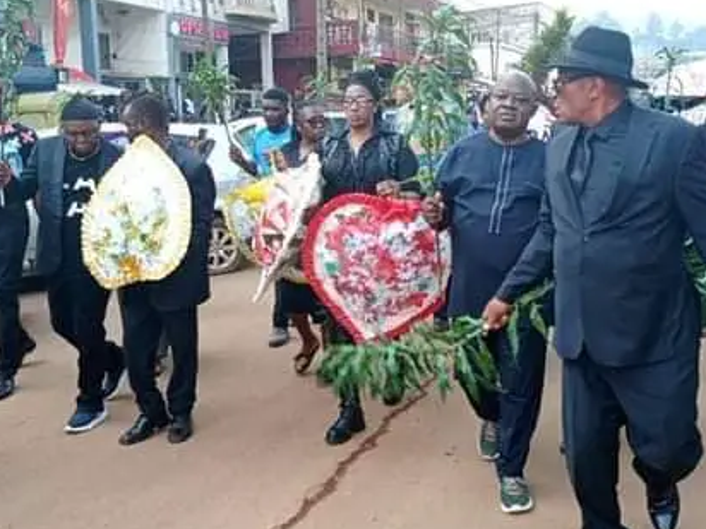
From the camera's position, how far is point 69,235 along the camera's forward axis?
4.89 m

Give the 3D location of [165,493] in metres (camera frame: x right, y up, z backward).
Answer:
(-0.80, -0.98, -4.14)

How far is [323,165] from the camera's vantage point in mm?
4800

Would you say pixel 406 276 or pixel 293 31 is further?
pixel 293 31

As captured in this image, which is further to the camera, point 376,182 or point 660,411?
point 376,182

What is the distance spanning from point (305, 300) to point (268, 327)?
1.87m

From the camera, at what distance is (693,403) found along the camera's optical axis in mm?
3016

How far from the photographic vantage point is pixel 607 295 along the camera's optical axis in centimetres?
296

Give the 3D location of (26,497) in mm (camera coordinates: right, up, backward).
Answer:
(-1402, -1001, -4182)

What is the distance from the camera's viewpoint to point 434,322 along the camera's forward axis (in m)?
4.13

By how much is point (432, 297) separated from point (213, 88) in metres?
4.17

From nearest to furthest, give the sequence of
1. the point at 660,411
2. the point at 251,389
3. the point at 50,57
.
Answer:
the point at 660,411, the point at 251,389, the point at 50,57

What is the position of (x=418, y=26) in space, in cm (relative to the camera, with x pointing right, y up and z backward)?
(34, 123, -486)

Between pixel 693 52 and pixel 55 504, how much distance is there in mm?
21921

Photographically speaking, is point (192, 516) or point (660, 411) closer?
point (660, 411)

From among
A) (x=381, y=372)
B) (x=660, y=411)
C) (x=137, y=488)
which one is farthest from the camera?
(x=137, y=488)

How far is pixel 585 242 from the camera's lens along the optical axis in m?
3.01

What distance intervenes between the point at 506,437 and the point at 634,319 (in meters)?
1.11

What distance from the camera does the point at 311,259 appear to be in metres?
4.52

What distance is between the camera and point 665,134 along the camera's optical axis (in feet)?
9.56

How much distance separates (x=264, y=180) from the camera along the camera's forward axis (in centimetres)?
561

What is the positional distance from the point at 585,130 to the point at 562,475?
5.82ft

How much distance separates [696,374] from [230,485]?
2.11 metres
